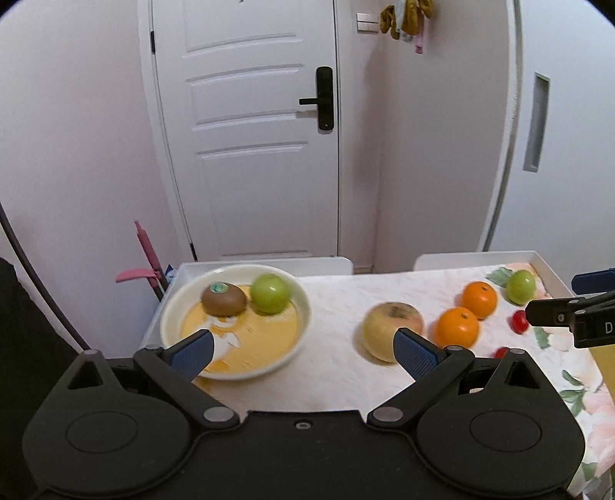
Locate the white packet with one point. no white packet visible
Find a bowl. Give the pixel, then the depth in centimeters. (168,314), 34.9 cm
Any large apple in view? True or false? true
